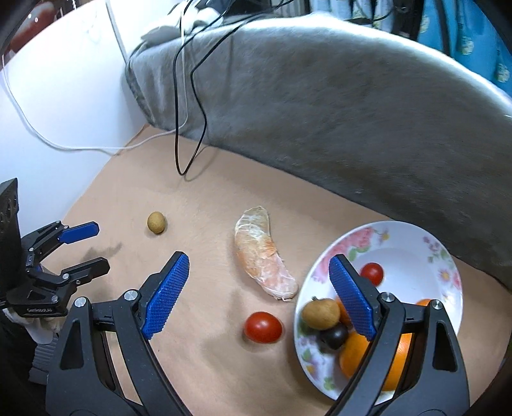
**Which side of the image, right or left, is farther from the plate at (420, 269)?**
left

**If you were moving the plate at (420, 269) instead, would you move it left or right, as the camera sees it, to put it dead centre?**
left

